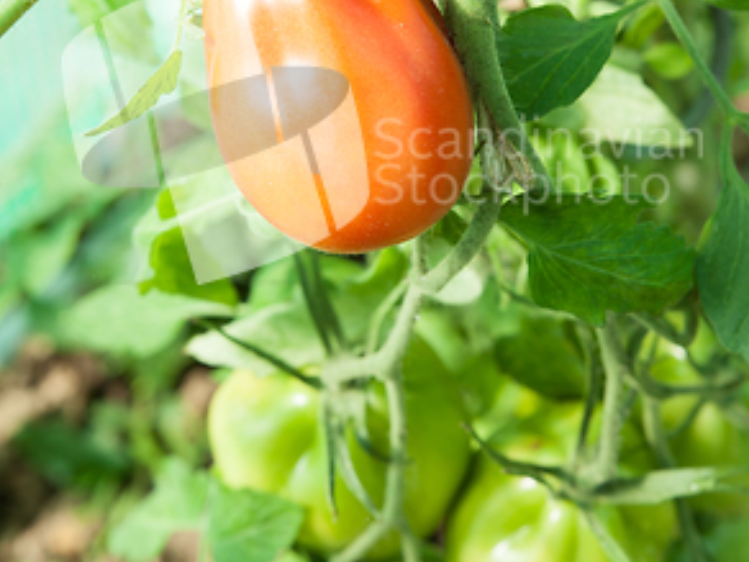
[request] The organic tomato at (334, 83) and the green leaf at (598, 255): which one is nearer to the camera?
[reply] Going with the organic tomato.
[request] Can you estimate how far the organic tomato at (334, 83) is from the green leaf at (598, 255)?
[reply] Approximately 9.6 centimetres.
